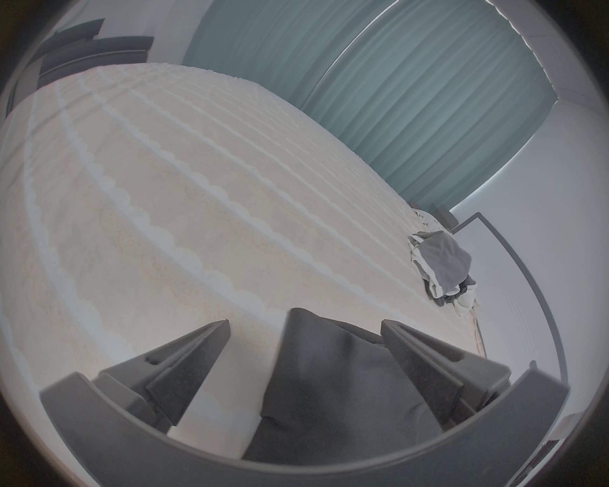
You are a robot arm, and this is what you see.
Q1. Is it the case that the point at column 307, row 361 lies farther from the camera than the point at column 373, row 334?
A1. no

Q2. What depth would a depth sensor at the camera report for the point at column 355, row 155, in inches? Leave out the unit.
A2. 35.5

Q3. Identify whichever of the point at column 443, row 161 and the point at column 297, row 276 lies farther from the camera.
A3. point at column 443, row 161

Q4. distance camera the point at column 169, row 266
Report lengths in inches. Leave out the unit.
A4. 3.8

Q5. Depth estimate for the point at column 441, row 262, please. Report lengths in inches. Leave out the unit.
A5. 15.2

